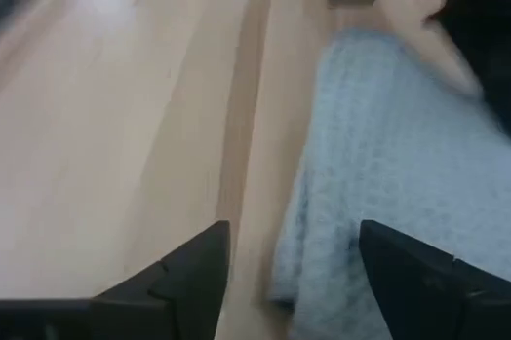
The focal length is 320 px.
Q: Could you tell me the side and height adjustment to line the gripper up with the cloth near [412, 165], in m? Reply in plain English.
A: Roughly 0.056 metres right and 0.011 metres up.
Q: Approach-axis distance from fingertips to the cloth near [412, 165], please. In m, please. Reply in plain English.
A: Roughly 0.040 metres ahead of the tips.
